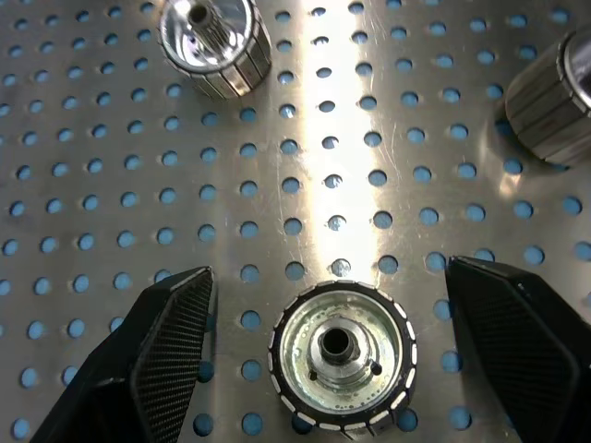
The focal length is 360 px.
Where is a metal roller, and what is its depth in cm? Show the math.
Position in the image: (214, 41)
Endpoints: (163, 49), (270, 49)
Apparent span = 270 - 163 = 107 px
Real span ≈ 3.8 cm
Distance from the camera = focal length * real span / apparent span = 360 * 3.8 / 107 = 12.8 cm
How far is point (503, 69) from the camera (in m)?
0.129
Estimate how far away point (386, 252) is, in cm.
11.4
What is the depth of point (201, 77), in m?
0.127
